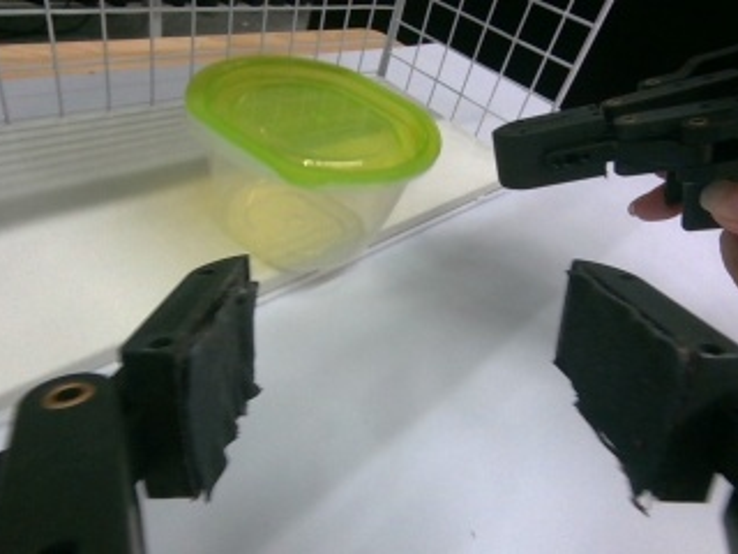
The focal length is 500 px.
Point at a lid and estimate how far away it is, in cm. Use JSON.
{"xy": [305, 114], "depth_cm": 22.9}
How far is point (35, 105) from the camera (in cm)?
27.1
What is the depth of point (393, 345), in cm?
23.1
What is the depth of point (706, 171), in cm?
17.0
